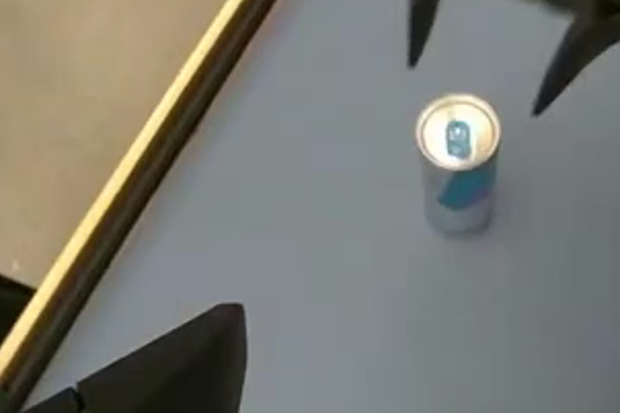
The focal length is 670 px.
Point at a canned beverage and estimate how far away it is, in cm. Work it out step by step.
Pixel: (458, 128)
Opposite edges: (423, 164), (495, 164)
Span in pixels = 495 - 423 = 72 px
Actual span ~ 4.6 cm
Depth = focal length * actual span / span in pixels = 670 * 4.6 / 72 = 42.8 cm
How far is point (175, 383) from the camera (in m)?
0.08
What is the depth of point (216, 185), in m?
0.57
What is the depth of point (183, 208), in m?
0.57
